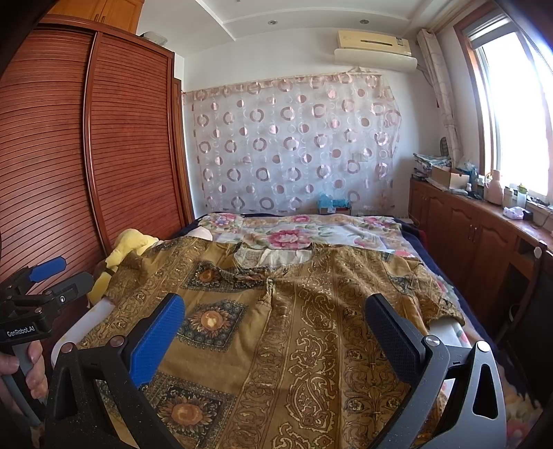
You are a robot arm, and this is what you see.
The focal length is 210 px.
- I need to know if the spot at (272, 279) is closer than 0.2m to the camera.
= No.
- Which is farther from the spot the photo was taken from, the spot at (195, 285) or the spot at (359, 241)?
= spot at (359, 241)
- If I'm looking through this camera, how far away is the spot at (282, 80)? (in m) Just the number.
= 1.634
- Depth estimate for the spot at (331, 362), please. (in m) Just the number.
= 0.191
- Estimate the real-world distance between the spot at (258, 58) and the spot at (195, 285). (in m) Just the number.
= 2.195
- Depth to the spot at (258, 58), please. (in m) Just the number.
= 1.573
